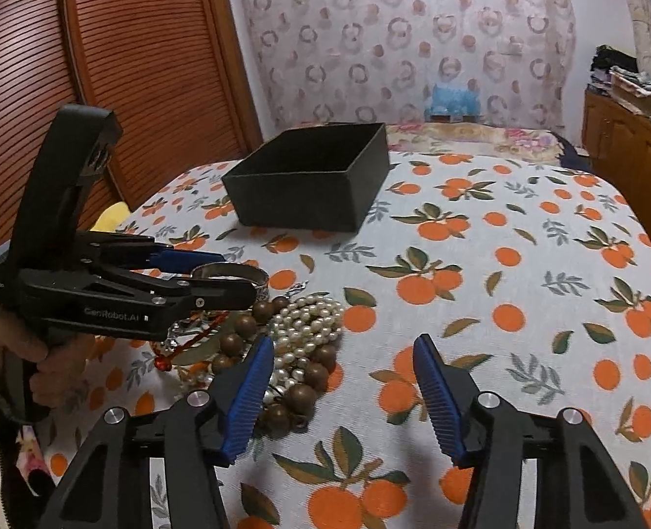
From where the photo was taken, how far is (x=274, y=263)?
9.57 inches

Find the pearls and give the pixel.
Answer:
[314,325]

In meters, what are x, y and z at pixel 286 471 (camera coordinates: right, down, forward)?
(-0.020, 0.100, 0.121)

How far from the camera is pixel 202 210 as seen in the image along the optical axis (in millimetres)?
358

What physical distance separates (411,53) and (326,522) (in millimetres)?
2206

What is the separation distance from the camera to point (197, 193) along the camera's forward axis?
405 mm

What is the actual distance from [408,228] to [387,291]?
70 millimetres

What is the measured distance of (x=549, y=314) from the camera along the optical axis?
5.83 inches

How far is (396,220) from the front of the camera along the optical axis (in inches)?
9.93

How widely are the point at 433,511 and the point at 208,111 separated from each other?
1.427m

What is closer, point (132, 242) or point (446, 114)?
point (132, 242)

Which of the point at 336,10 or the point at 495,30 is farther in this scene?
the point at 336,10

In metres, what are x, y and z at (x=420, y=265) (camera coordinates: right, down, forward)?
(0.067, 0.001, 0.206)

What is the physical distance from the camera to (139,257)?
0.623 feet

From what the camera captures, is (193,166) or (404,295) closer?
(404,295)

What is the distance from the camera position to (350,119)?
2064 millimetres

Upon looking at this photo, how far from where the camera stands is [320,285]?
0.213 metres

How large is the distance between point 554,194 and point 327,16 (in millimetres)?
2128
